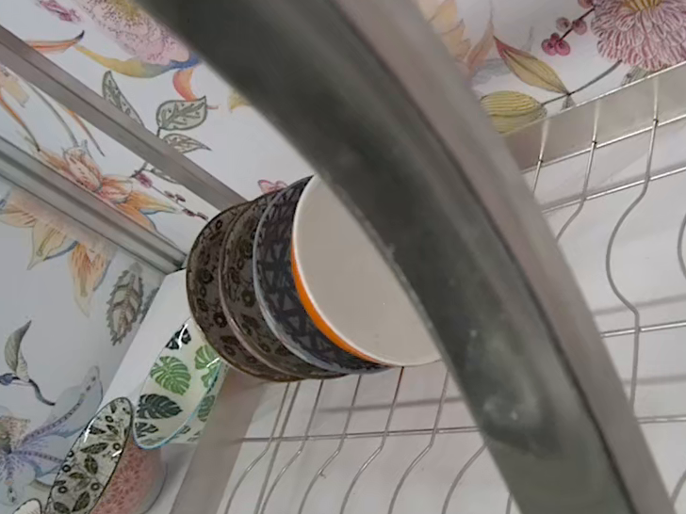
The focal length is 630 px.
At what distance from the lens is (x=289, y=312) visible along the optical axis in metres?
0.35

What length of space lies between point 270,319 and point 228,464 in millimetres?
149

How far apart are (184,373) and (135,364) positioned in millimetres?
225

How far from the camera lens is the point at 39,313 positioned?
880mm

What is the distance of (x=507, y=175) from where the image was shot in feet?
0.21

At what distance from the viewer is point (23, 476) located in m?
0.84

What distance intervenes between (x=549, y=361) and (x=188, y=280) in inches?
14.60

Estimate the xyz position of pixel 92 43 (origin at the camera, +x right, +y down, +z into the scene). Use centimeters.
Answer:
(-21.1, -17.6, 65.8)

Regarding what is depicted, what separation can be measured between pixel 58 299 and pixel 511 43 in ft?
2.18

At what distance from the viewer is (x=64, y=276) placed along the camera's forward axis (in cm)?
90.2

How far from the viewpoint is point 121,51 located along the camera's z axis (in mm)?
654

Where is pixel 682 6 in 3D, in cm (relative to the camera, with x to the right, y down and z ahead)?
(21.7, -15.2, 37.6)

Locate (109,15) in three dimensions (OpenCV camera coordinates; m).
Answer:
(-0.185, -0.188, 0.619)

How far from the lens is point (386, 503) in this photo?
0.39 metres

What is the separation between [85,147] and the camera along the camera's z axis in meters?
0.81

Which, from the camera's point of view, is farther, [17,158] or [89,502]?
[17,158]

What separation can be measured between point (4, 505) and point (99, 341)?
200mm

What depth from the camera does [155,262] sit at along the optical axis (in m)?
0.95

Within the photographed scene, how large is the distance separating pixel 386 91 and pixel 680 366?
0.27 meters
